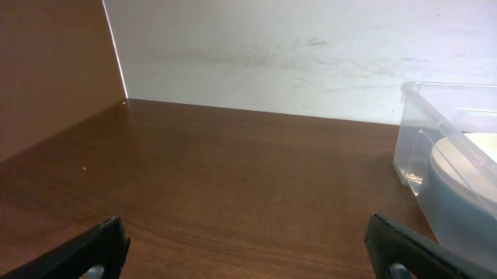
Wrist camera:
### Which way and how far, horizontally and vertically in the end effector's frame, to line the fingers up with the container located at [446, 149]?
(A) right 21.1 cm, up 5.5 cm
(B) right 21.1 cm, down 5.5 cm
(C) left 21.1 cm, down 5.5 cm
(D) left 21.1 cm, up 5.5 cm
B

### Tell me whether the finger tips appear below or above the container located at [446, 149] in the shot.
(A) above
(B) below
B

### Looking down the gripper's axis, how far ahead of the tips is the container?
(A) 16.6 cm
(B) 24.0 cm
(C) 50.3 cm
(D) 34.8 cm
A

